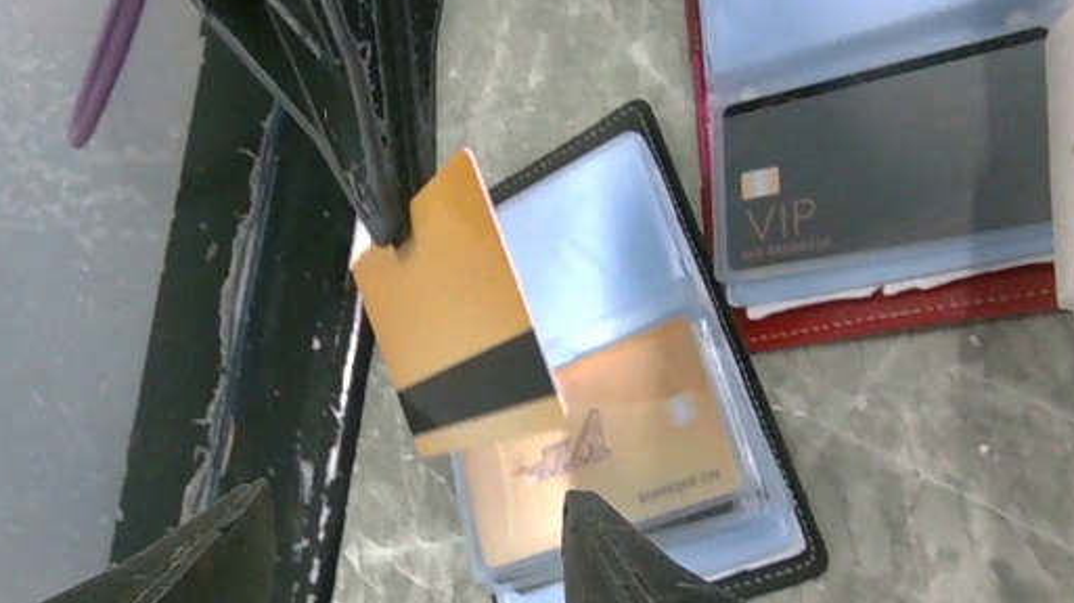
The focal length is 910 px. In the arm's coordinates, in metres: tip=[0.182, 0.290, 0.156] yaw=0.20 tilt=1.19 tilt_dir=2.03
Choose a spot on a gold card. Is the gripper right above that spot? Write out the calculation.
Gold card: pixel (643, 449)
Spot straight below the gripper: (687, 560)
Offset right in the picture ≈ -0.009 m
Offset up in the picture ≈ 0.032 m
Picture right, in the arm's axes = (cos(yaw), sin(yaw)) = (cos(0.20), sin(0.20)) = (0.980, 0.199)
Picture up, in the arm's axes = (-sin(yaw), cos(yaw)) = (-0.199, 0.980)
Move = offset right × picture right + offset up × picture up = -0.009 × (0.980, 0.199) + 0.032 × (-0.199, 0.980) = (-0.015, 0.030) m
Goal = tip + move = (0.182, 0.290) + (-0.015, 0.030) = (0.167, 0.320) m
Length of the move = √((-0.015)² + 0.030²) = 0.034 m
Lined up (within 0.02 m)? 0.034 ≥ 0.02, so no
